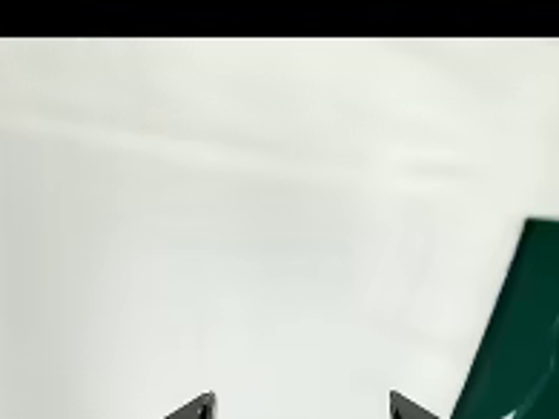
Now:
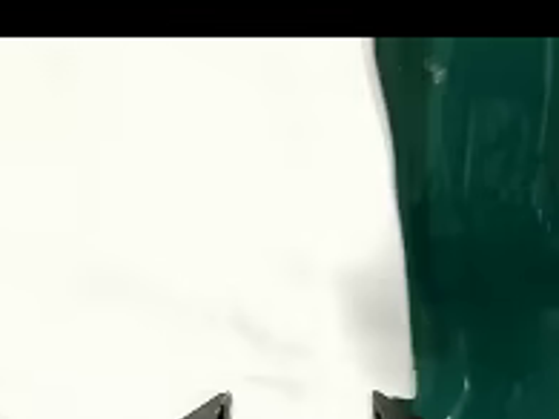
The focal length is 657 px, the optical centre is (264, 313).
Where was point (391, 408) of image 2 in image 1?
on the gripper
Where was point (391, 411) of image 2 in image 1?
on the gripper
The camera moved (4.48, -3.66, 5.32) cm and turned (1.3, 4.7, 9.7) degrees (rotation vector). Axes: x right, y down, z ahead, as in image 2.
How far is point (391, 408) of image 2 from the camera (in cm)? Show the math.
Match in image 1: it moves with the camera, so can't triangulate
Estimated depth ≈ 15.9 cm
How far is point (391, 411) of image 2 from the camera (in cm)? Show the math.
Match in image 1: it moves with the camera, so can't triangulate
Estimated depth ≈ 15.7 cm
